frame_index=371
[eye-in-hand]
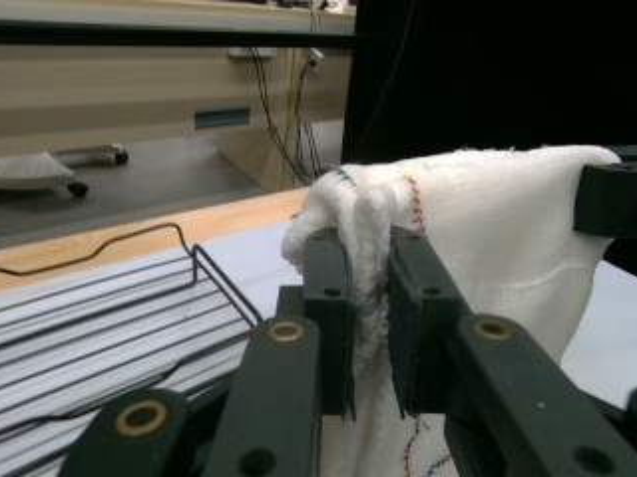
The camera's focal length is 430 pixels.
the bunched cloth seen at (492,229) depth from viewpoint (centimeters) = 12
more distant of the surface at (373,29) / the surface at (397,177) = surface at (373,29)
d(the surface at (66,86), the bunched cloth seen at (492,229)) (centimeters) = 139
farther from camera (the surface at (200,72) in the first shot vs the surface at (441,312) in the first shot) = surface at (200,72) in the first shot
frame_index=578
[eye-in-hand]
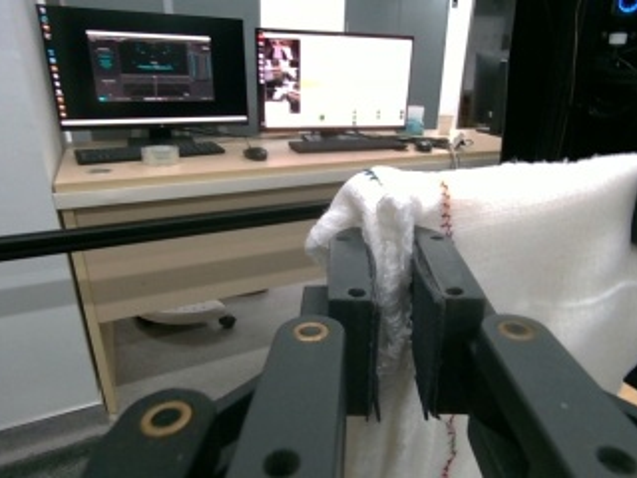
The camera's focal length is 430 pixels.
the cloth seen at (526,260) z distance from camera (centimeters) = 12
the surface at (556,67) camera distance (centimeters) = 119
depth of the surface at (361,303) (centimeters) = 8
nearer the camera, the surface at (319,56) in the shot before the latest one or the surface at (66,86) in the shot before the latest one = surface at (66,86) in the shot before the latest one
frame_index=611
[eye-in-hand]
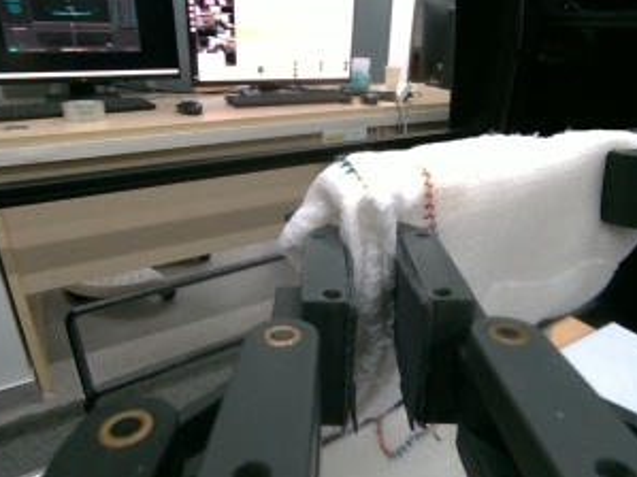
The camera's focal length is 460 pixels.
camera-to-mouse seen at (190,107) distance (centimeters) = 133
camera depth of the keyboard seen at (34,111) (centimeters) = 122
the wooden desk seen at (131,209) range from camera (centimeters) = 128
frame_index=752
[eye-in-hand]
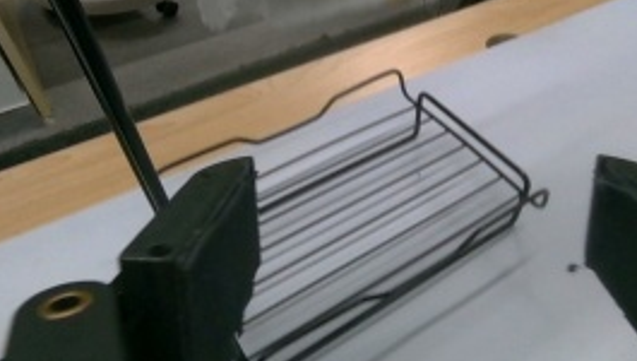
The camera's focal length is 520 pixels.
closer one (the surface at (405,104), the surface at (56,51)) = surface at (405,104)
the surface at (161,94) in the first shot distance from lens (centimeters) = 137
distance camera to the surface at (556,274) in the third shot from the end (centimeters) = 12
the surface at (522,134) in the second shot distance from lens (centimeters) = 128
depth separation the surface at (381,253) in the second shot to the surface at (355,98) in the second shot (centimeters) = 157
